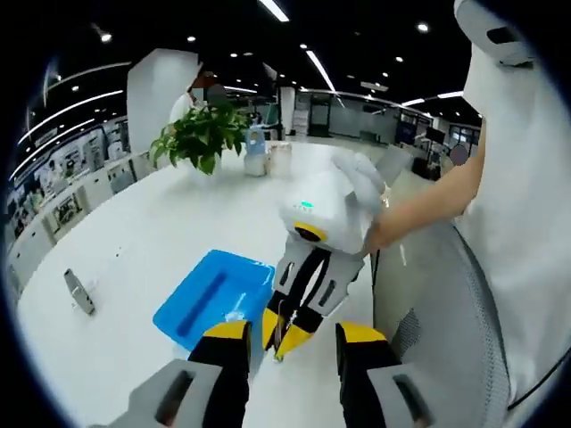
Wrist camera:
Looking through the camera, the spot at pixel [319, 292] is about 6.6 in away.
The spot at pixel [320, 390] and the spot at pixel [253, 188] are 24.1 in apart.
In the real scene, the spot at pixel [260, 240] and the spot at pixel [299, 85] are separated by 247.0 in, point to point.
Between the spot at pixel [320, 390] and the spot at pixel [299, 85], the nearer to the camera turns out to be the spot at pixel [320, 390].
The Euclidean distance from the spot at pixel [151, 216] to the spot at pixel [319, 292] measures 22.8 in.
Measured from the camera, the spot at pixel [260, 240] is 16.2 in away.
